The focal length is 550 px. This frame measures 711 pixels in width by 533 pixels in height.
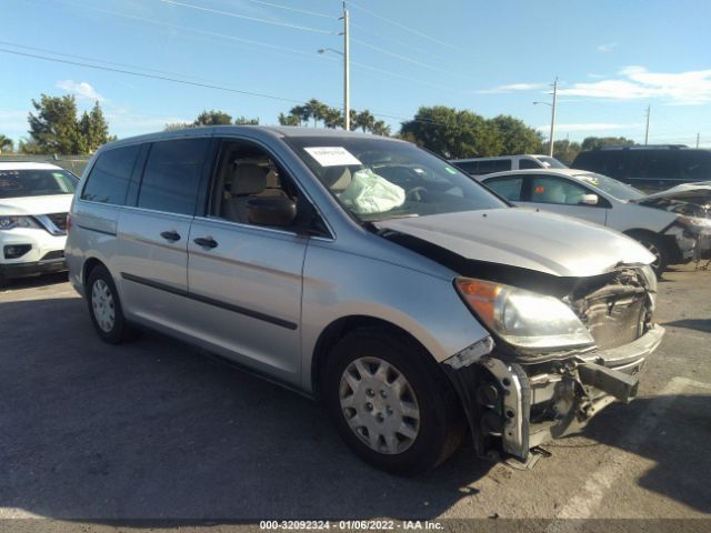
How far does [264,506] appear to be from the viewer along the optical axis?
8.80 feet

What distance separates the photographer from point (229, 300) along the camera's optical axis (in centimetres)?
354

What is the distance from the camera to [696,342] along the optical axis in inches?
195

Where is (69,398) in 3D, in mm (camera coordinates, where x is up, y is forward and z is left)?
(-953, 4004, 2071)

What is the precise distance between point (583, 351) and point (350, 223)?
132cm

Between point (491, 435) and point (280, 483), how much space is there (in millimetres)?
1132

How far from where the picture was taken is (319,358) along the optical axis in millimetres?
3100

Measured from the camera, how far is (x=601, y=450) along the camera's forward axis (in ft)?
10.3

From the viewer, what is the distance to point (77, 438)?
11.2 ft

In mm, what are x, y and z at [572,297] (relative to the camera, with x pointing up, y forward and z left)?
(-148, 2686, -1055)

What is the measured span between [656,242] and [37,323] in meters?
7.90

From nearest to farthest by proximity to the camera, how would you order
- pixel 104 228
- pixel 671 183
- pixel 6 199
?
1. pixel 104 228
2. pixel 6 199
3. pixel 671 183

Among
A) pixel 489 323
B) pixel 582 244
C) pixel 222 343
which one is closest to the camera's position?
pixel 489 323

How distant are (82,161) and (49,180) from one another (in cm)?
1712

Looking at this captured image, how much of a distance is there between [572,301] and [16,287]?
807 cm

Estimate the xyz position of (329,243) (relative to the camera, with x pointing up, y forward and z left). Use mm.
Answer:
(123, 2990, 141)

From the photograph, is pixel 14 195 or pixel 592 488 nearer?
pixel 592 488

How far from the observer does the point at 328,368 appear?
3.01 meters

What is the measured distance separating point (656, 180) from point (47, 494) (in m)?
13.6

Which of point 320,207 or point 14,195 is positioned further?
point 14,195

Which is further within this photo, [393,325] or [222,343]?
[222,343]

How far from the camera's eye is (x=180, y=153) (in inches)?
165

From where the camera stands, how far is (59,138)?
38.8 metres
